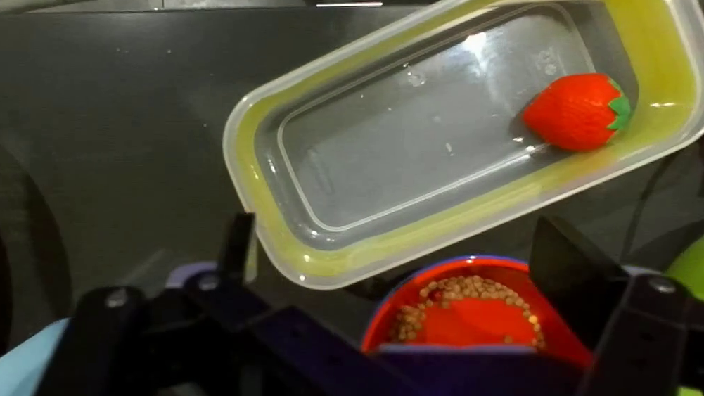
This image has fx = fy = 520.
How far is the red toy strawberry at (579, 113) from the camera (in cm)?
27.6
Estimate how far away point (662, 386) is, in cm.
7.8
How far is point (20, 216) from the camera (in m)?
0.350
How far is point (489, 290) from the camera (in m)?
0.320
